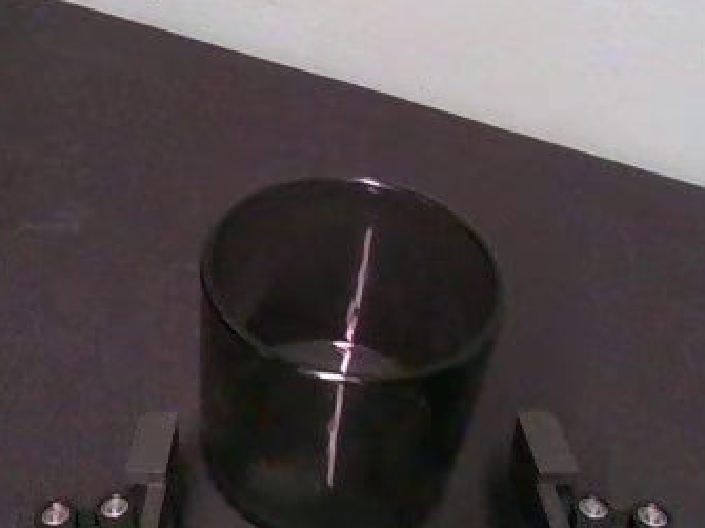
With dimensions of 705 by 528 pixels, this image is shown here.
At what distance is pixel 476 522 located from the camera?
208 millimetres

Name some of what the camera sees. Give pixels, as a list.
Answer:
- glass [350, 348]

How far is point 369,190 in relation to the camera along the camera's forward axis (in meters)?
0.21

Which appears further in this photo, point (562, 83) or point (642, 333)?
point (562, 83)

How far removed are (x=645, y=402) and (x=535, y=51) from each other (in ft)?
0.51

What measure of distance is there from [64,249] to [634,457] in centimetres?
18.0

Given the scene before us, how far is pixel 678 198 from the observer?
32.6 centimetres

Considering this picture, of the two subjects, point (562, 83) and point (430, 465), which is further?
point (562, 83)

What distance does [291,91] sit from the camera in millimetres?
356

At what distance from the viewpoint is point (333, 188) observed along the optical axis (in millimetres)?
213

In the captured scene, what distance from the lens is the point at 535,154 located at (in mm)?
338

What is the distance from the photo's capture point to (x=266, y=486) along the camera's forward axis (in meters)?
0.19

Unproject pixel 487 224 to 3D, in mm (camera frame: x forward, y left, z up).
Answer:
(299, -48, 15)

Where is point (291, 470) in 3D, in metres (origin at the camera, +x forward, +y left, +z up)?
(0.182, 0.013, -0.044)

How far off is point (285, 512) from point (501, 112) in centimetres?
22.0

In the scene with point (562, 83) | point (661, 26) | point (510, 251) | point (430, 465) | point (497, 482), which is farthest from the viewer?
point (562, 83)

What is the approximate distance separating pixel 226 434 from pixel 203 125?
0.555ft

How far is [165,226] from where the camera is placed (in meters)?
0.28
